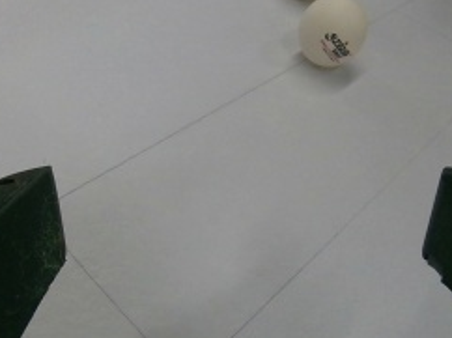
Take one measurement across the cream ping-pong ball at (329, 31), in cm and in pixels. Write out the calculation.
Physical span ~ 3.8 cm
Endpoints: (299, 31), (367, 31)
Apparent span = 367 - 299 = 68 px
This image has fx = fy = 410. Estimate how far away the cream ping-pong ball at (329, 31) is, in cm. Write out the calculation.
Depth = focal length * physical span / apparent span = 410 * 3.8 / 68 = 22.9 cm
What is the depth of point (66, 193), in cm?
17.3
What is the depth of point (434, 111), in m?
0.24
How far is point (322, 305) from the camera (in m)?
0.16
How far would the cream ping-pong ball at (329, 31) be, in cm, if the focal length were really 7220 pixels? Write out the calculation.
Depth = focal length * physical span / apparent span = 7220 * 3.8 / 68 = 403.5 cm
